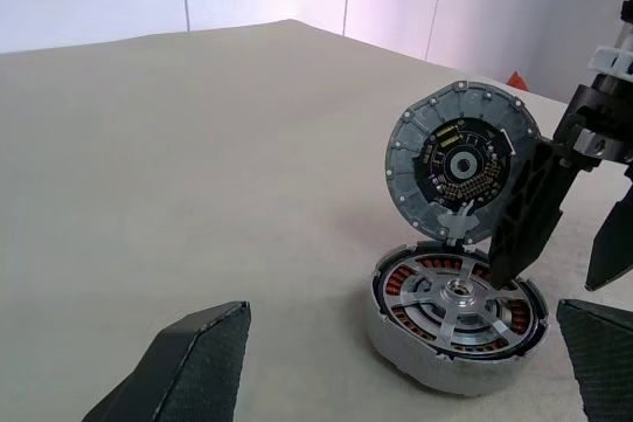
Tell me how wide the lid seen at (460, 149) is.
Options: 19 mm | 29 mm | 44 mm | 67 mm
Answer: 67 mm
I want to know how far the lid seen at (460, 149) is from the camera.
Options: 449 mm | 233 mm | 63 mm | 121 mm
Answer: 233 mm
